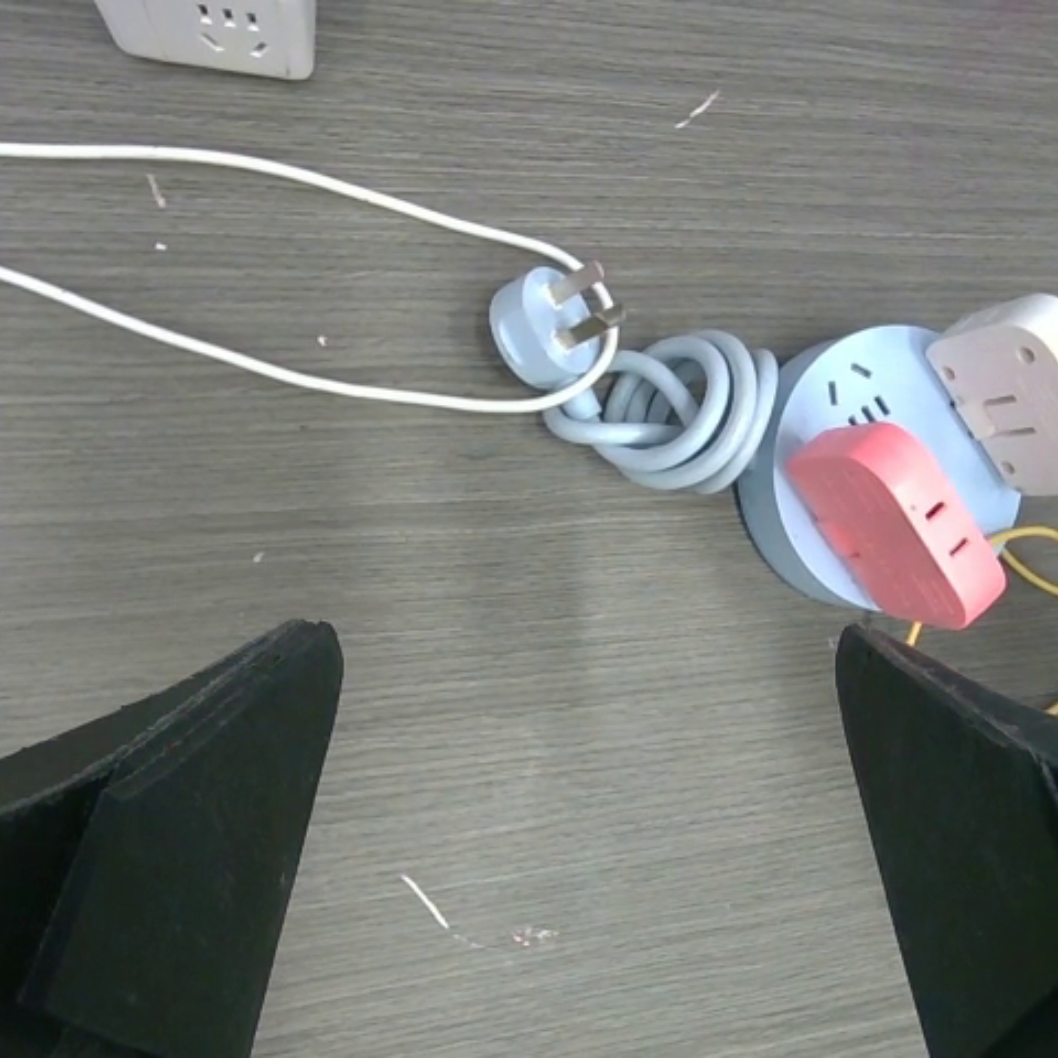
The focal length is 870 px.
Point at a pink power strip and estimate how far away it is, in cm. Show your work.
Position in the image: (880, 497)
Endpoints: (835, 430), (964, 627)
Span in pixels = √((964 - 835)² + (627 - 430)²) = 235 px
True span ≈ 6.8 cm
Depth = focal length · true span / span in pixels = 870 · 6.8 / 235 = 25.2 cm
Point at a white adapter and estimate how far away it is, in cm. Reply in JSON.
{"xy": [1037, 386], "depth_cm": 25.8}
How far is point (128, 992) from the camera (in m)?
0.083
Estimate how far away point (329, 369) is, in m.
0.280
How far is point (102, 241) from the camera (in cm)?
26.3
